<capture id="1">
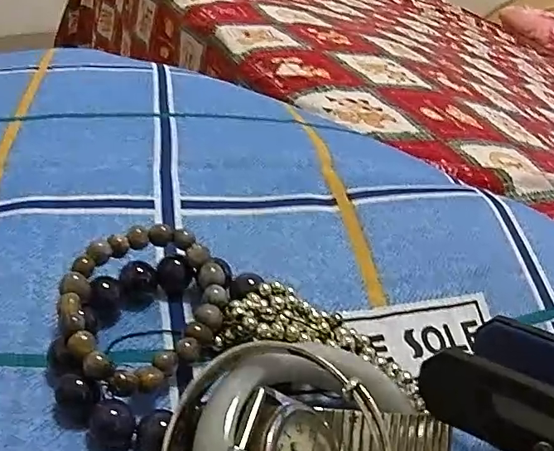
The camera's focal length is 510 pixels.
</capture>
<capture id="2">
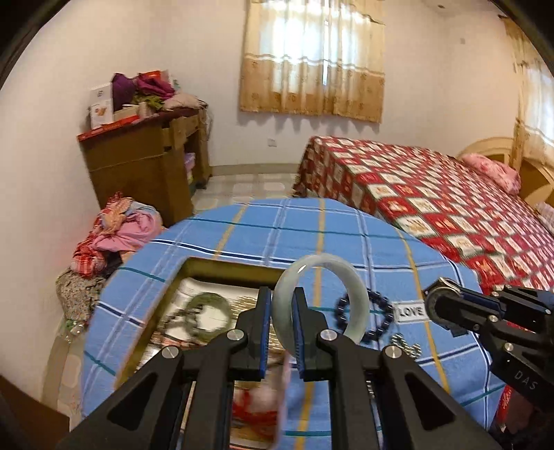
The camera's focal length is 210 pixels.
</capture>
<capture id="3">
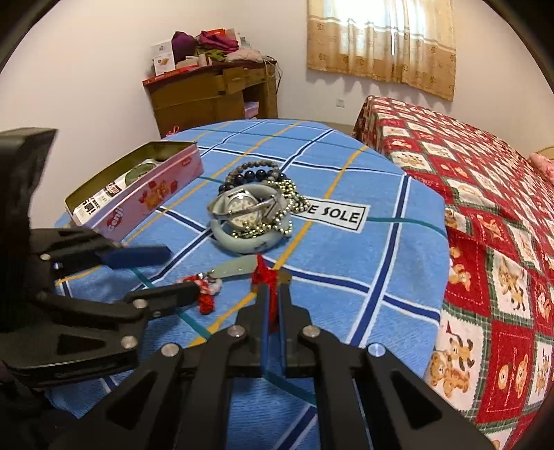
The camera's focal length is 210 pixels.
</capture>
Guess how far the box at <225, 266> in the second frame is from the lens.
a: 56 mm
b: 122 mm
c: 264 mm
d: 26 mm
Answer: c
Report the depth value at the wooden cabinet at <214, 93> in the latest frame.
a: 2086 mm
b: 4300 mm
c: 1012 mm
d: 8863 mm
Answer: c
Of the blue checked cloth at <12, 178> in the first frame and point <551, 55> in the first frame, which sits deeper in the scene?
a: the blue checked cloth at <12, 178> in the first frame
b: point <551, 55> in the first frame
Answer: b
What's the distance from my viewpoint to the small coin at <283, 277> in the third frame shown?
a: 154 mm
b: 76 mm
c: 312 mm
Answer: a
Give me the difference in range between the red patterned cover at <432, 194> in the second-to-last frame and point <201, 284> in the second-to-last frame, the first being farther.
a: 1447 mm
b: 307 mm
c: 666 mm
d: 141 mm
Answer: b
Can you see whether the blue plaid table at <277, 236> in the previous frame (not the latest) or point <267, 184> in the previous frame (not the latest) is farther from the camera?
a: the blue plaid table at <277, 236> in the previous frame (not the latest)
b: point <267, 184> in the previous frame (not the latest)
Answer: b
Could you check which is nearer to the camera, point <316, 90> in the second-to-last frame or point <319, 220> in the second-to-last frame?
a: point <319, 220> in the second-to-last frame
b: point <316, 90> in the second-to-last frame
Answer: a
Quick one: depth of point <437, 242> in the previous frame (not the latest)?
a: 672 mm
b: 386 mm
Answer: b
